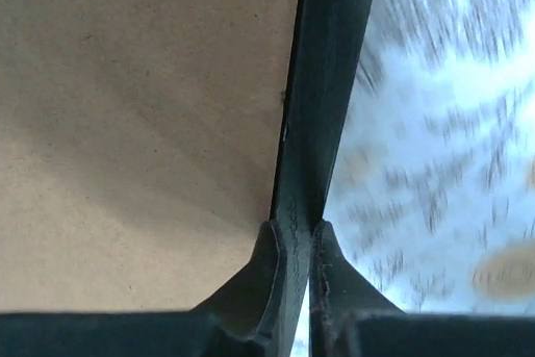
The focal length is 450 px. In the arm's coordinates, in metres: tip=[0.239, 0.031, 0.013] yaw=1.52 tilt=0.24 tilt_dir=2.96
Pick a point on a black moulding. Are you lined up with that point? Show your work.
Black moulding: pixel (330, 77)
Where the gripper would land: (298, 206)
Offset right in the picture ≈ 0.009 m
Offset up in the picture ≈ 0.052 m
Picture right, in the arm's axes = (cos(yaw), sin(yaw)) = (cos(1.52), sin(1.52)) = (0.051, 0.999)
Picture up, in the arm's axes = (-sin(yaw), cos(yaw)) = (-0.999, 0.051)
Move = offset right * picture right + offset up * picture up = 0.009 * (0.051, 0.999) + 0.052 * (-0.999, 0.051) = (-0.051, 0.012) m
Target = tip + move = (0.239, 0.031) + (-0.051, 0.012) = (0.188, 0.043) m
Distance to move = sqrt((-0.051)^2 + 0.012^2) = 0.052 m
Lined up (within 0.02 m)? 0.052 >= 0.02, so no
